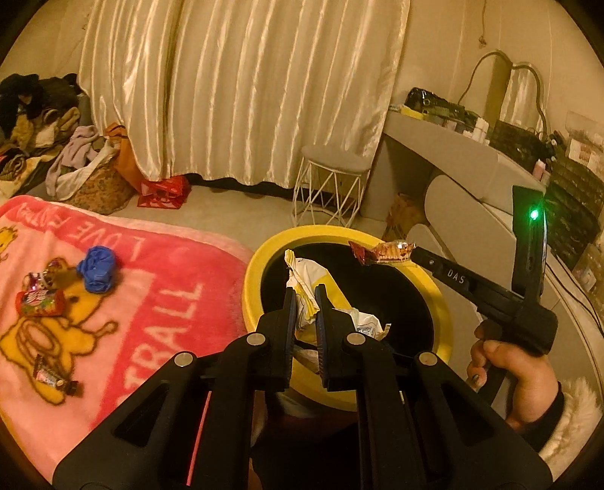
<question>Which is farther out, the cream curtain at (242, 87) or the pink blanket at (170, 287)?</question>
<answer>cream curtain</answer>
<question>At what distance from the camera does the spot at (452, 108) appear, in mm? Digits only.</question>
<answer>910</answer>
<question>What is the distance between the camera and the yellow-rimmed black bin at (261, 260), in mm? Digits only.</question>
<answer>266</answer>
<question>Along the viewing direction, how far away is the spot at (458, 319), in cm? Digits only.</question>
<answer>47.4</answer>
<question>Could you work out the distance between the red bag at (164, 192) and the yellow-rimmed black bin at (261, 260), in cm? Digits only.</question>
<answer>129.0</answer>
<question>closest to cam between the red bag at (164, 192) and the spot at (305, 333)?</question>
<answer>spot at (305, 333)</answer>
